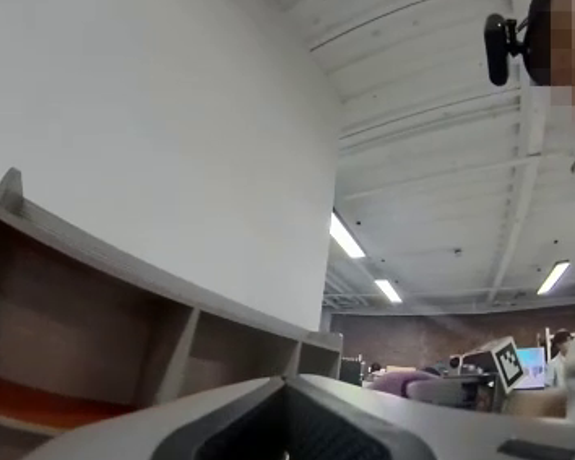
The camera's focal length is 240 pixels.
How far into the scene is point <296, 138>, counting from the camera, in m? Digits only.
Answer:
1.015
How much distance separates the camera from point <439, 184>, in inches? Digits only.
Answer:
83.1
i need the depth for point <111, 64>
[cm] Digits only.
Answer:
42.4
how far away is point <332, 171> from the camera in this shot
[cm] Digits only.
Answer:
128.7
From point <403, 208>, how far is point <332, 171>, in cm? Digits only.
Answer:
156.7
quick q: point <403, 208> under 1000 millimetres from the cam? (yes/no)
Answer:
no
